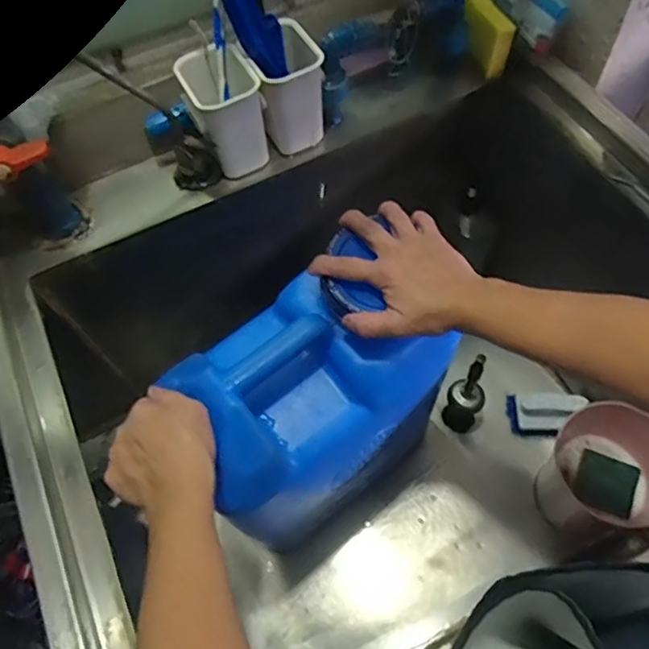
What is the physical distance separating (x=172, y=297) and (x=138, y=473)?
19.04 inches

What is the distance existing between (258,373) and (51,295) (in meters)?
0.307

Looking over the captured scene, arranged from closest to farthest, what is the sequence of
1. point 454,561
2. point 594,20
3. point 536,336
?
1. point 536,336
2. point 594,20
3. point 454,561

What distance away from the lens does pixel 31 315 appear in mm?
599

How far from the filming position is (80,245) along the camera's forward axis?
641 mm

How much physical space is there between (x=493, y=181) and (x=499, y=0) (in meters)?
0.214

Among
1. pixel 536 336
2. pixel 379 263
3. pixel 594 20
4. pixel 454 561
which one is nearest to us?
pixel 536 336

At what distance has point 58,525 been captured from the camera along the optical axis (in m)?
0.477

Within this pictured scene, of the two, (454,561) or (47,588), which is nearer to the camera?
(47,588)

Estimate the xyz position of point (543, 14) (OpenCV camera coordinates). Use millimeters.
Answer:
(248, -352, 662)

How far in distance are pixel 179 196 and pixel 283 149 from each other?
13.1 cm

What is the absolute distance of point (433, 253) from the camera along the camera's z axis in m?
0.522

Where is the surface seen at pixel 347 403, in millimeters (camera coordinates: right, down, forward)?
(22, 77, 568)

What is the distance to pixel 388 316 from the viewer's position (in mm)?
508

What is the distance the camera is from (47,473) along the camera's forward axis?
50.0cm

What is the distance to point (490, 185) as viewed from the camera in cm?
78.0

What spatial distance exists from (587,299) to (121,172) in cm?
52.3

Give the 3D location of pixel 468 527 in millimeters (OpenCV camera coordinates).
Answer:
(206, 292, 836)

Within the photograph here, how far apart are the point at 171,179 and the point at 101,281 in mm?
237

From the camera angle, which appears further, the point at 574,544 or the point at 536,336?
the point at 574,544

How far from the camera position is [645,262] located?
64.1 centimetres

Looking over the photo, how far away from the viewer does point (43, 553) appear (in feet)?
1.508

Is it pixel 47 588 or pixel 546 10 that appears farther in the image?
pixel 546 10
